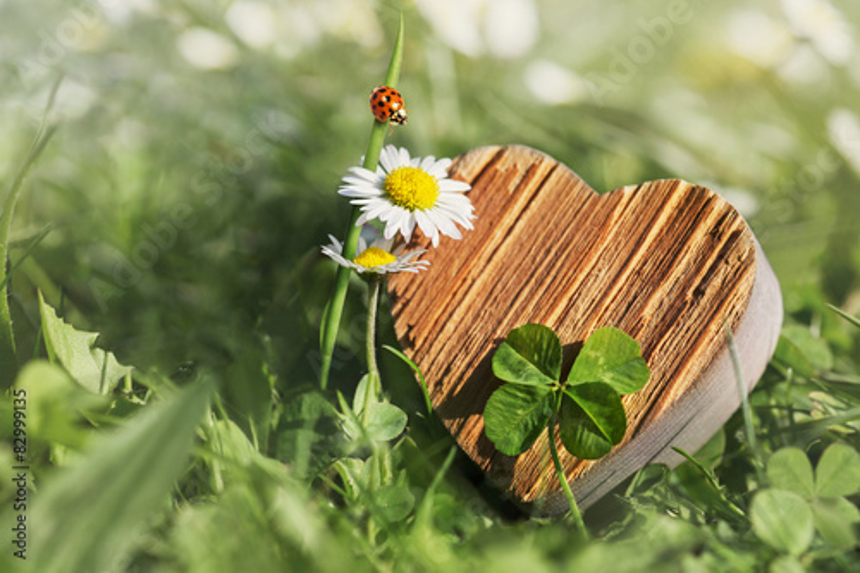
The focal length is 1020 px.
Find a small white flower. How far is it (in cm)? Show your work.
Pixel: (410, 195)
Endpoints: (344, 178), (473, 212)
Apparent size = sqrt((473 - 344)^2 + (212 - 178)^2) = 133 px
True size ≈ 2.3 cm
Distance = focal length * true size / apparent size = 1020 * 2.3 / 133 = 17.6 cm
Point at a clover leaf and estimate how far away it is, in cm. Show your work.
Pixel: (559, 398)
Endpoints: (484, 410), (649, 374)
Apparent size = sqrt((649 - 484)^2 + (410 - 374)^2) = 169 px
True size ≈ 2.7 cm
Distance = focal length * true size / apparent size = 1020 * 2.7 / 169 = 16.3 cm
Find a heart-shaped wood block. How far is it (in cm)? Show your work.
Pixel: (582, 291)
Endpoints: (393, 298), (781, 319)
Apparent size = sqrt((781 - 393)^2 + (319 - 298)^2) = 389 px
True size ≈ 6.6 cm
Distance = focal length * true size / apparent size = 1020 * 6.6 / 389 = 17.3 cm
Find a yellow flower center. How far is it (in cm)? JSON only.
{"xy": [411, 188], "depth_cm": 17.2}
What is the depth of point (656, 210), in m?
0.174
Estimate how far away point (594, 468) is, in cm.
16.2
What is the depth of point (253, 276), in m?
0.221
